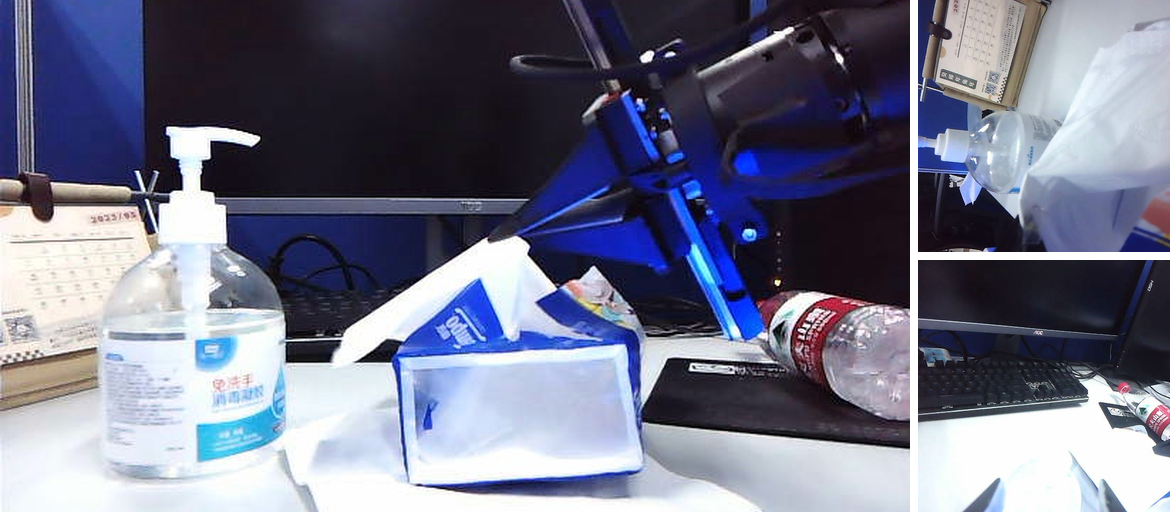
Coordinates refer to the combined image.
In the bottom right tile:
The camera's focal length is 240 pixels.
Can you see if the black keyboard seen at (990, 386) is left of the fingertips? Yep.
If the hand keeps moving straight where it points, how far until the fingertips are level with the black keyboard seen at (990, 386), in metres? Looks like 0.330 metres.
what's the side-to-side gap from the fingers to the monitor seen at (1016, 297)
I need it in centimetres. Should be 10.3 centimetres to the left.
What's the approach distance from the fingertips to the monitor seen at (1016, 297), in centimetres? 41.4 centimetres or so.
